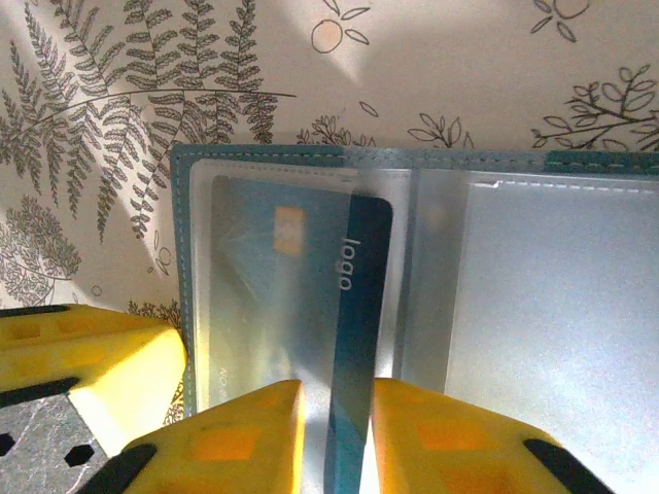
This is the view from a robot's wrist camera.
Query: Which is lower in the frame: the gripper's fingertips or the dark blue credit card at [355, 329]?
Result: the gripper's fingertips
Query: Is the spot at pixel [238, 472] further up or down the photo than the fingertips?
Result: down
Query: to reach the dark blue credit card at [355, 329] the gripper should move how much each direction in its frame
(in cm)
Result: 0.4 cm right / 1.6 cm up / 0.5 cm forward
